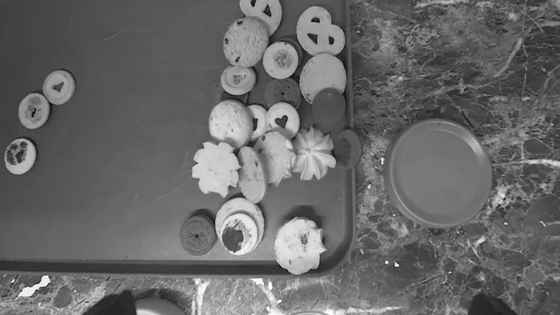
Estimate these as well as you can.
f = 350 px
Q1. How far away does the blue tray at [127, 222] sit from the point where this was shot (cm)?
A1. 31.0

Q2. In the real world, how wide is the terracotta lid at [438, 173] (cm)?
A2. 8.4

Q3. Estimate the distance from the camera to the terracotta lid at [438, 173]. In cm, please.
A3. 28.2

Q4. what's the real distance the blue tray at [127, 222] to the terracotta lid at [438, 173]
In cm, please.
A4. 26.7

